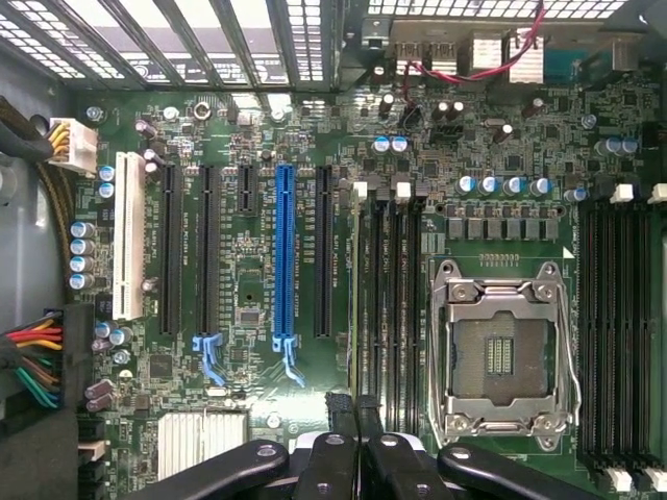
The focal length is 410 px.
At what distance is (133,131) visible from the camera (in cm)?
22.5

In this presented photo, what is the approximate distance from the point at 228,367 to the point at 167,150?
0.12 metres

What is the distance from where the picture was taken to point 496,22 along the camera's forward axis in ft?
0.63

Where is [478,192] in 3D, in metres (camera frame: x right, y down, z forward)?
(0.081, -0.035, 0.226)

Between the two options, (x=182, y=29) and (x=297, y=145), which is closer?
(x=182, y=29)

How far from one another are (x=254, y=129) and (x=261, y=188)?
1.28 inches

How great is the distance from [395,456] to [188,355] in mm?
161

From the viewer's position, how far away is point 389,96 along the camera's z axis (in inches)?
8.41

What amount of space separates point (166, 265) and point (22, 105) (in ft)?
0.33

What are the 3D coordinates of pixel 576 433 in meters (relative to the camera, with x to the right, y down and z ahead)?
(0.135, 0.099, 0.224)

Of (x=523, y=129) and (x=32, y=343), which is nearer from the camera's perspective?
(x=32, y=343)

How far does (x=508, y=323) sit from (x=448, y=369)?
41 millimetres

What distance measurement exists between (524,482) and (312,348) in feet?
0.50

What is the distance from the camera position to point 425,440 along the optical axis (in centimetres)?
22.2

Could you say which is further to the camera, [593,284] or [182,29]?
[593,284]

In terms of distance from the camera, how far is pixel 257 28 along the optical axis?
166 mm

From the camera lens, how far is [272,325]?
0.735 ft

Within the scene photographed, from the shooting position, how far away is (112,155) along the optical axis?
0.736 ft

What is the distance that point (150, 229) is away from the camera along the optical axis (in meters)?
0.22

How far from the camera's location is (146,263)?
0.22 m

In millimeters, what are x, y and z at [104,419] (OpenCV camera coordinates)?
(-125, 90, 222)
